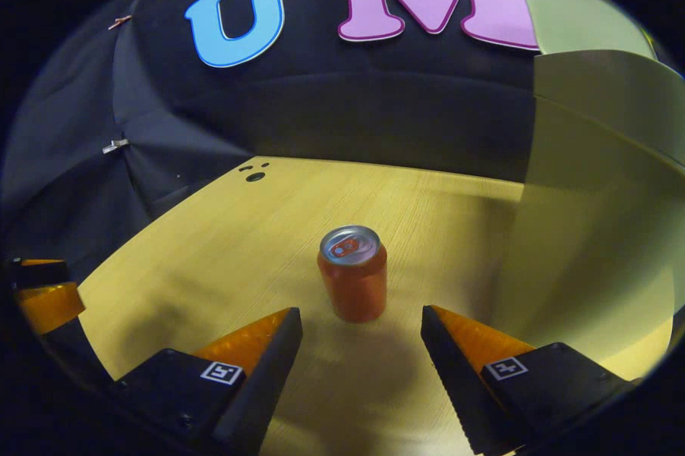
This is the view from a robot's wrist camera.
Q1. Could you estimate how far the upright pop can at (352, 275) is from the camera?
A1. 0.194m.

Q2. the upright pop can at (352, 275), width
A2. 0.058m.

